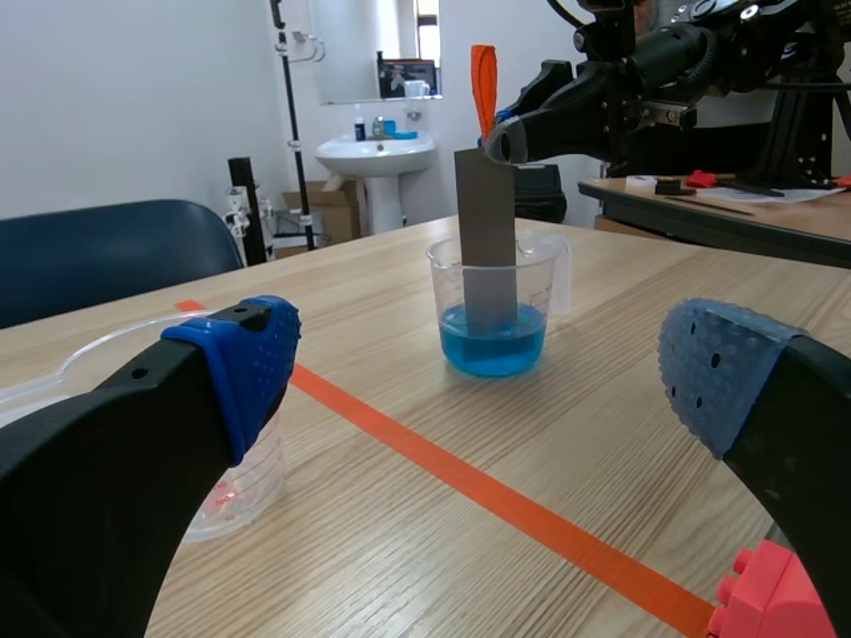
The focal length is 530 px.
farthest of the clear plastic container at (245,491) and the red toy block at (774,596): The clear plastic container.
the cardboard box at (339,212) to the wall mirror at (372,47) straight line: 82.5 centimetres.
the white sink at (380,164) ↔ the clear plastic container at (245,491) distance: 226.7 centimetres.
